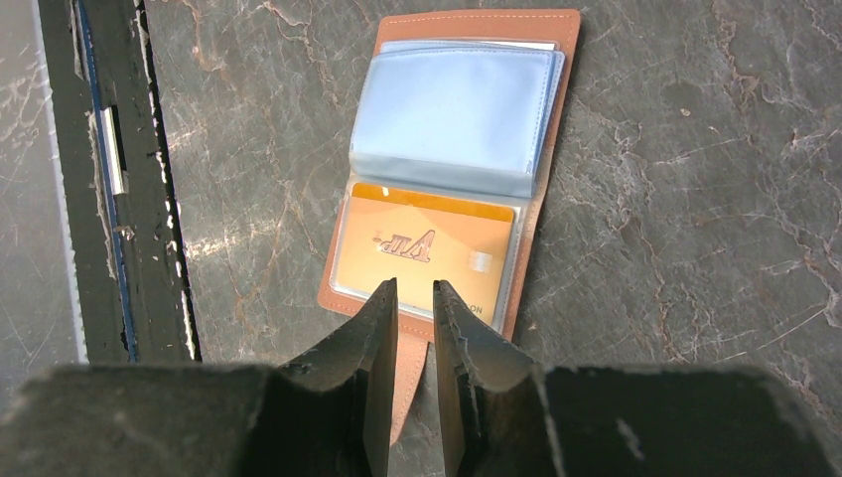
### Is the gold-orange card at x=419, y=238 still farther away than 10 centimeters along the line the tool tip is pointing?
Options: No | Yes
No

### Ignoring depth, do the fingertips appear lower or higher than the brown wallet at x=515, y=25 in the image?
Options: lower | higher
lower

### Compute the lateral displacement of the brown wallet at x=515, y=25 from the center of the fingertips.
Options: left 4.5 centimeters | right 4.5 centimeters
right 4.5 centimeters

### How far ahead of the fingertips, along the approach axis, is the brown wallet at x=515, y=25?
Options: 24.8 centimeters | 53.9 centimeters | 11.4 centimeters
11.4 centimeters

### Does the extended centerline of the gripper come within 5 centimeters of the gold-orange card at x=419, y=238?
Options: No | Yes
Yes

